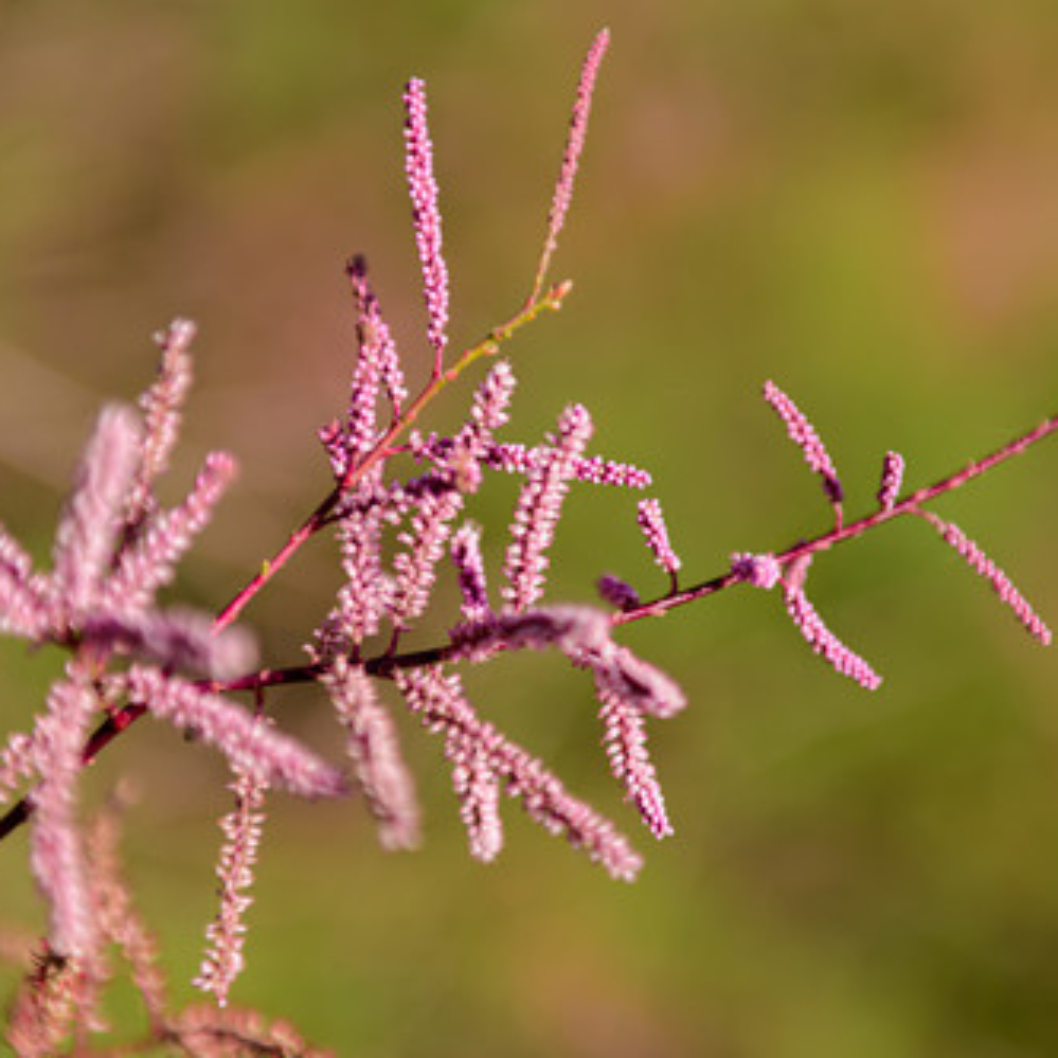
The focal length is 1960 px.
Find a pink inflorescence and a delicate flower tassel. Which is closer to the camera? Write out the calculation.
Pink inflorescence: pixel (427, 208), depth ≈ 22.0 cm
Delicate flower tassel: pixel (61, 818), depth ≈ 19.4 cm
Comparison: 19.4 < 22.0
Closer: delicate flower tassel
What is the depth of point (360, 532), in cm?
22.7
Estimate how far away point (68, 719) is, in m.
0.202
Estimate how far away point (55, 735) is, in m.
0.201
